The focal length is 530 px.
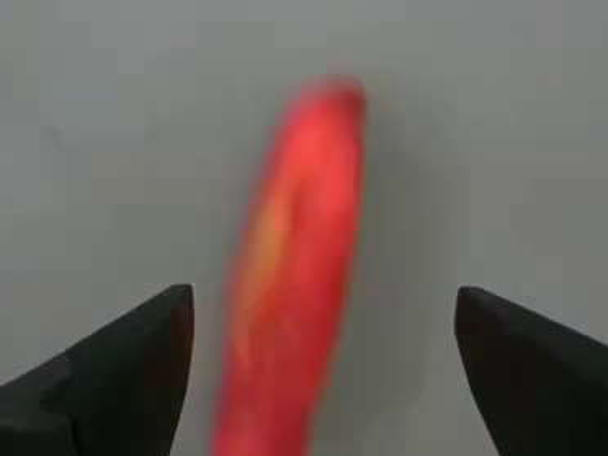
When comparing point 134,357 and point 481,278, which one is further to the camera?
point 481,278

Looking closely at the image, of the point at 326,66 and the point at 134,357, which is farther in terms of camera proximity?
the point at 326,66

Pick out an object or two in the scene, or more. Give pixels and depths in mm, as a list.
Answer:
- red chili (290, 285): 144 mm

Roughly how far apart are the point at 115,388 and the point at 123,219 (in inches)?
4.25

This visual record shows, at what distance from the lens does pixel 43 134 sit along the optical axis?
0.522ft

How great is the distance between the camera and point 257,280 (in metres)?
0.15

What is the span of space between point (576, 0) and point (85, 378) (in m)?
0.19

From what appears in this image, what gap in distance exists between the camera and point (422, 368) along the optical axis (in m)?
0.19

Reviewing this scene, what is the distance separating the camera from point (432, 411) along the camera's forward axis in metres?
0.19

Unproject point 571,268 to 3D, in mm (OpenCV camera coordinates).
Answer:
(95, 14, 193)

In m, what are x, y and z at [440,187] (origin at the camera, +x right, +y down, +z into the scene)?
(0.046, -0.014, 0.181)

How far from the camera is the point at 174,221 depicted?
0.17m

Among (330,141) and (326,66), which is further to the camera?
(326,66)

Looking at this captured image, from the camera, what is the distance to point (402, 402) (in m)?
0.19

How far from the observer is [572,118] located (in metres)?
0.19

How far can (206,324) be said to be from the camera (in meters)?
0.17

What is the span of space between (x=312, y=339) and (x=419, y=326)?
0.05 metres

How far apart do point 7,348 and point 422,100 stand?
157mm
